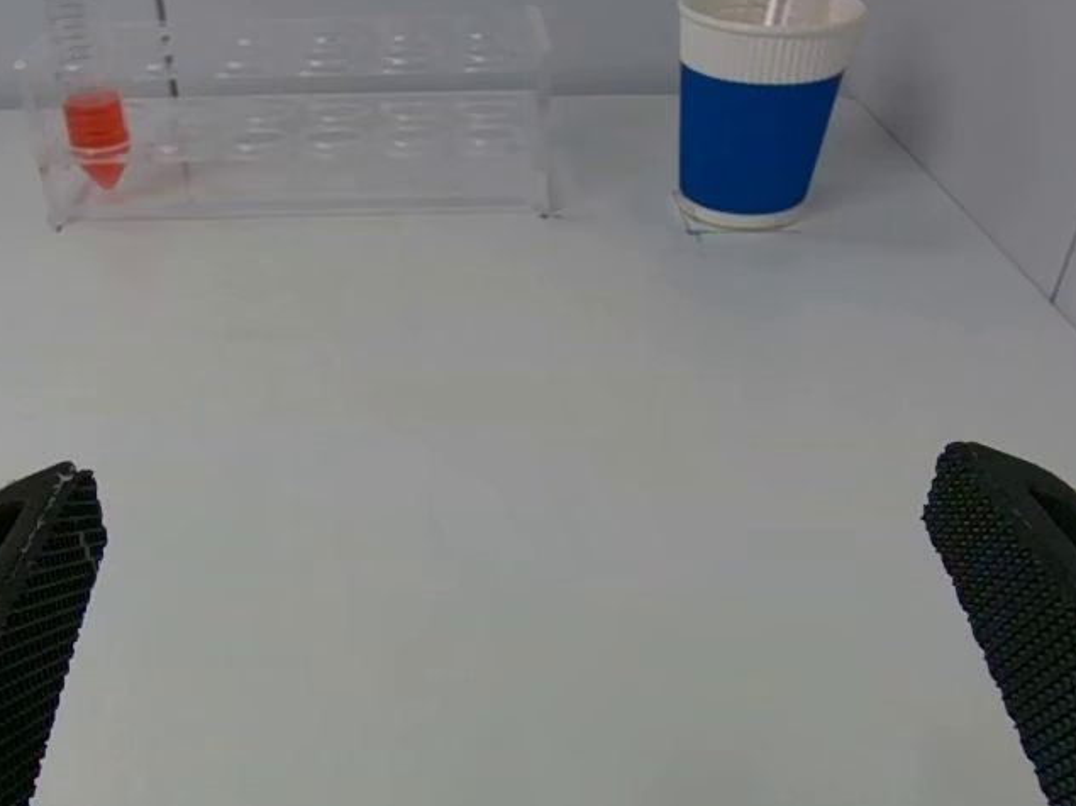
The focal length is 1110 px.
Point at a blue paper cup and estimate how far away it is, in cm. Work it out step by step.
Position in the image: (756, 68)
Edges: (770, 228), (772, 26)
Span in the image = sqrt((772 - 770)^2 + (228 - 26)^2) = 202 px
Actual span: about 8.8 cm
Depth = focal length * actual span / span in the image = 1110 * 8.8 / 202 = 48.4 cm
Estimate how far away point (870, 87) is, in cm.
61.9
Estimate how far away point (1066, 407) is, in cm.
38.9
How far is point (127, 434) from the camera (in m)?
0.385
